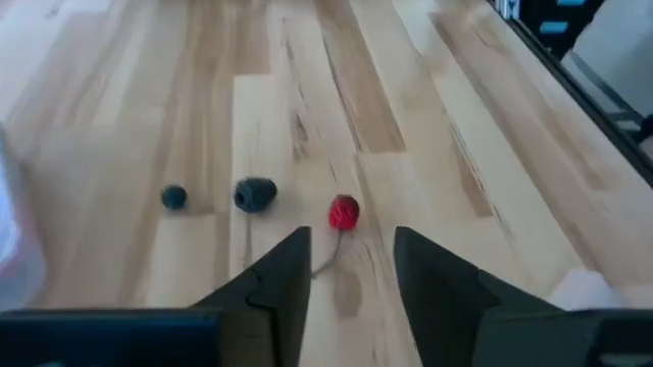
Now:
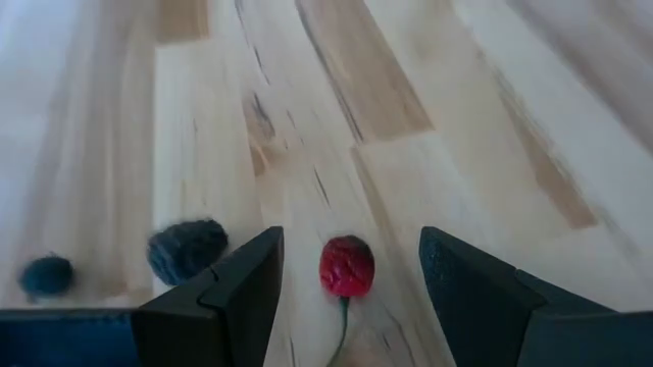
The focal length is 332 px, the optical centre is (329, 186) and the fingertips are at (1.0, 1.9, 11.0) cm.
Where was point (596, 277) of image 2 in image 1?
[484, 244]
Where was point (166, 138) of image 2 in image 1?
[240, 131]
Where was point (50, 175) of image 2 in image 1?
[167, 143]
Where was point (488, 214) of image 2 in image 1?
[429, 203]
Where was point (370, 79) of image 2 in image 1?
[372, 117]
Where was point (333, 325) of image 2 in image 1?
[331, 246]
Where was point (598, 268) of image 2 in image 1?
[486, 239]
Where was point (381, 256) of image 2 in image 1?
[364, 213]
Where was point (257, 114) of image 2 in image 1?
[298, 126]
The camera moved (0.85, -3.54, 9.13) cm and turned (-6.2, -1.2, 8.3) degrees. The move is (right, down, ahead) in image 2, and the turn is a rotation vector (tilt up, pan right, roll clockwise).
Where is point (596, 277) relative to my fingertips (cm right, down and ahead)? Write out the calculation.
In image 1: (484, 244)
Lens distortion: small
With the camera's turn undone = (484, 244) rotated by (6.2, 1.2, -8.3) degrees = (495, 185)
Shift in x = 495 - 596 = -101 px
Pixels from centre = 495 - 329 = 166 px
Depth = (focal length * move right - pixels from centre * move ahead) / shift = (332 * 0.85 - 166 * 9.13) / (-101) = (282.2 - 1515.58) / (-101) = -1233.38 / (-101) = 12.2 cm
Right of the camera ~ 10.0 cm
Down from the camera ~ 3.4 cm
From the fingertips = (right, down, depth) - fingertips = (10.0, 3.4, 12.2) - (1.0, 1.9, 11.0) = (9.0, 1.5, 1.2) cm
Is that point where the fingertips would close? no
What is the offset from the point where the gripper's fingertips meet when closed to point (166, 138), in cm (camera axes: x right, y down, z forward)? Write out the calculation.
In image 1: (240, 131)
Lens distortion: small
With the camera's turn undone = (240, 131) rotated by (6.2, 1.2, -8.3) degrees = (236, 107)
Shift in x = 236 - 166 = 70 px
Pixels from centre = 236 - 329 = -93 px
Depth = (focal length * move right - pixels from centre * move ahead) / shift = (332 * 0.85 - (-93) * 9.13) / 70 = (282.2 - (-849.09)) / 70 = 1131.29 / 70 = 16.2 cm
Right of the camera = (x - centre x) * depth / focal length = (166 - 329) * 16.2 / 332 = -8.0 cm
Down from the camera = (y - centre y) * depth / focal length = (138 - 186) * 16.2 / 332 = -2.3 cm
From the fingertips = (right, down, depth) - fingertips = (-8.0, -2.3, 16.2) - (1.0, 1.9, 11.0) = (-9.0, -4.2, 5.2) cm
Is that point where the fingertips would close? no
